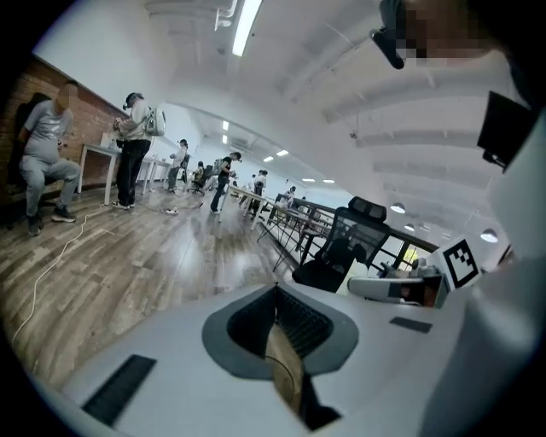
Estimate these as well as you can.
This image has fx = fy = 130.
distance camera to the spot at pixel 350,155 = 3.7 m
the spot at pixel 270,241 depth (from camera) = 2.5 m
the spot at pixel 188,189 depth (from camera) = 4.2 m
